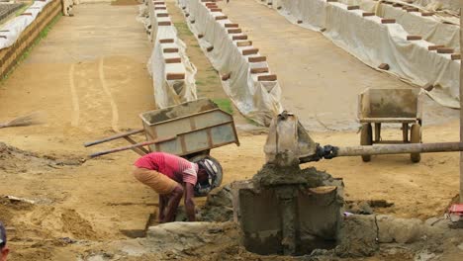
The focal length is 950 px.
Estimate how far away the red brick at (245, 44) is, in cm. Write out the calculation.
Edge pixels: (236, 44), (252, 43)
Real size ≈ 39.5 cm
Size in pixels = sqrt((252 - 236)^2 + (44 - 43)^2) = 16 px
Distance from the camera = focal length * real size / size in pixels = 950 * 39.5 / 16 = 2345.3 cm
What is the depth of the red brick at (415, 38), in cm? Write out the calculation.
Edge pixels: (406, 37), (421, 37)
Real size ≈ 38.6 cm
Size in pixels = 421 - 406 = 15 px
Distance from the camera = focal length * real size / size in pixels = 950 * 38.6 / 15 = 2444.7 cm
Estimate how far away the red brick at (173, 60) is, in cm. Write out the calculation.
Edge pixels: (164, 61), (181, 60)
Real size ≈ 35.6 cm
Size in pixels = sqrt((181 - 164)^2 + (61 - 60)^2) = 17 px
Distance from the camera = focal length * real size / size in pixels = 950 * 35.6 / 17 = 1989.4 cm
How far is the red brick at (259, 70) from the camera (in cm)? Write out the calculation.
Edge pixels: (250, 71), (268, 69)
Real size ≈ 39.2 cm
Size in pixels = sqrt((268 - 250)^2 + (71 - 69)^2) = 18 px
Distance from the camera = focal length * real size / size in pixels = 950 * 39.2 / 18 = 2068.9 cm
